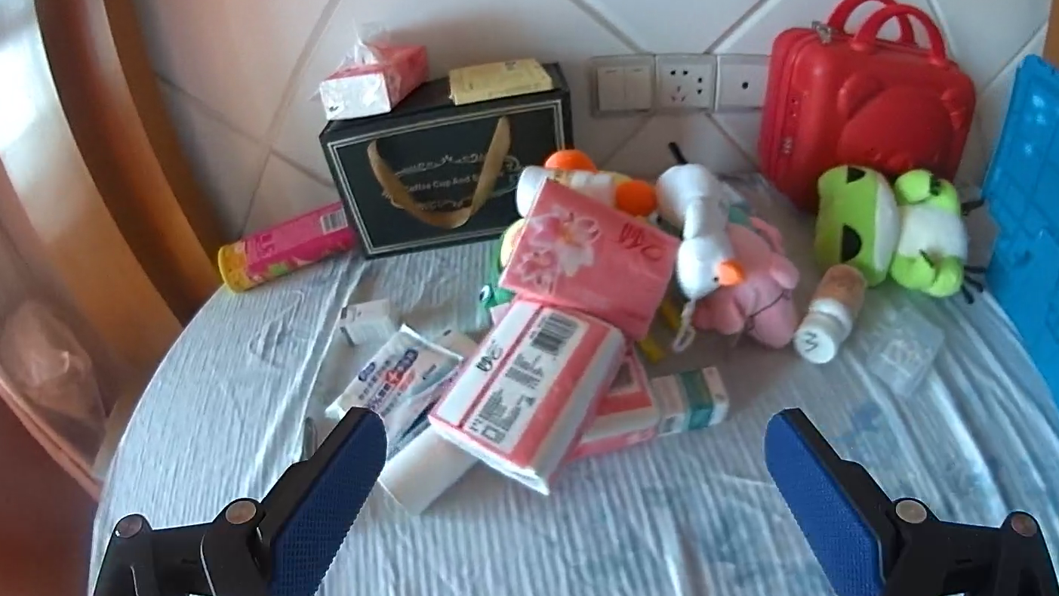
Which direction, right or left, would a robot push the green frog plush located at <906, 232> to get it to the pink tissue pack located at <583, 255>? Answer: left
Imagine someone sliding the dark box located at <432, 143> over to the red carry case located at <889, 106>. Right or left, in the image? Answer: right
Does the pink tissue pack come in wider than 0.05 meters? Answer: yes
